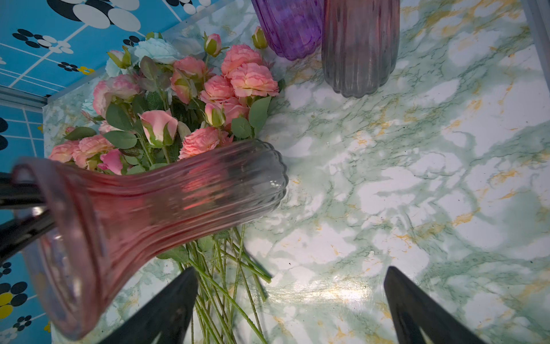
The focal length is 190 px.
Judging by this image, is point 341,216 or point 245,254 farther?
point 245,254

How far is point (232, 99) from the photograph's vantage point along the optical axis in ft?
1.085

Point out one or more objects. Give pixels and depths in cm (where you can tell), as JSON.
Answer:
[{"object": "ribbed pink-to-grey glass vase", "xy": [167, 196]}, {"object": "pale blue flower", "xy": [154, 49], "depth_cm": 29.8}]

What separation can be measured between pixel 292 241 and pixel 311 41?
30.4 centimetres

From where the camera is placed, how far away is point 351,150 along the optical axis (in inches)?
12.00

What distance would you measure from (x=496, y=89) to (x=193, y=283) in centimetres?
39.5

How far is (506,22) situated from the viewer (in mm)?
257

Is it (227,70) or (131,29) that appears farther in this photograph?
(131,29)

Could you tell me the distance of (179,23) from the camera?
18.30 inches

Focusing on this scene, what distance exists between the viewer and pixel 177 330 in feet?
0.280

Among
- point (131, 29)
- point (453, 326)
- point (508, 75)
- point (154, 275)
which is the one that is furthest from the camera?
point (131, 29)

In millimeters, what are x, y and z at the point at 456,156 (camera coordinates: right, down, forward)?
(234, -15, 264)

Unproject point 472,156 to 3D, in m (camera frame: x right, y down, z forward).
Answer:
(0.252, -0.015, 0.259)

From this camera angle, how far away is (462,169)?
0.857 feet

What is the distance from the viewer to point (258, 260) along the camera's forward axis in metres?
0.339

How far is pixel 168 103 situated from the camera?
0.347m

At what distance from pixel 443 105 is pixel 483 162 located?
0.087 metres

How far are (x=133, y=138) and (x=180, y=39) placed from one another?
0.247 meters
